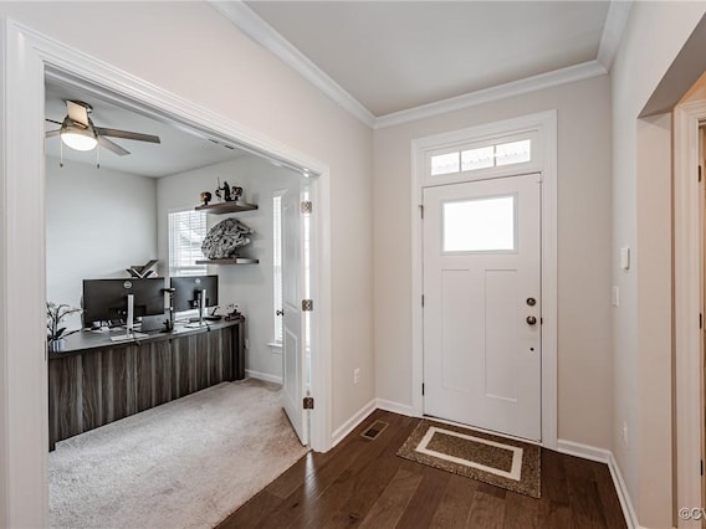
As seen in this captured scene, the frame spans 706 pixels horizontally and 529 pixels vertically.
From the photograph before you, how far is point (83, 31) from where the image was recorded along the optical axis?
119cm

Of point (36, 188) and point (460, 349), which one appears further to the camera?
point (460, 349)

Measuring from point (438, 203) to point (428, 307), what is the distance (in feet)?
3.04

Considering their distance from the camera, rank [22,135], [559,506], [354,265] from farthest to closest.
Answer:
[354,265]
[559,506]
[22,135]

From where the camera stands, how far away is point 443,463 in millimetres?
2227

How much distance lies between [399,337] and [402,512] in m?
1.41

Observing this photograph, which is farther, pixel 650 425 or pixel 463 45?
pixel 463 45

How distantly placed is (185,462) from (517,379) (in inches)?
99.1

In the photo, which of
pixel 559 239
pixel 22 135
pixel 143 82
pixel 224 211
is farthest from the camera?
pixel 224 211

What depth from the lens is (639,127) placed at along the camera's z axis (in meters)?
1.57

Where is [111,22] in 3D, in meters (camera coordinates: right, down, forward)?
(-0.93, -0.93, 1.27)

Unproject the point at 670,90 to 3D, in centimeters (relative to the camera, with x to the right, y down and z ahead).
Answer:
(133, -73, 133)

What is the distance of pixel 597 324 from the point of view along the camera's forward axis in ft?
7.33

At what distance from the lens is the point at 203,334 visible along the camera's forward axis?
3724mm

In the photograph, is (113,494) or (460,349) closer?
(113,494)

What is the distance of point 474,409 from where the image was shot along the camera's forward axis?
8.83ft

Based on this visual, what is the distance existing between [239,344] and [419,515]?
2.95m

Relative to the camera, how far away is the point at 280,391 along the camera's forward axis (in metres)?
3.61

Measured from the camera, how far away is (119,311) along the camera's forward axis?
10.3 feet

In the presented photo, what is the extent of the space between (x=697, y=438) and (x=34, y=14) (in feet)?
10.3

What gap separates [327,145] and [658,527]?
2.90 meters

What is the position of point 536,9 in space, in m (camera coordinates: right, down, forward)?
(1.01, -1.40, 1.76)

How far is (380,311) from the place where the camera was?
3112mm
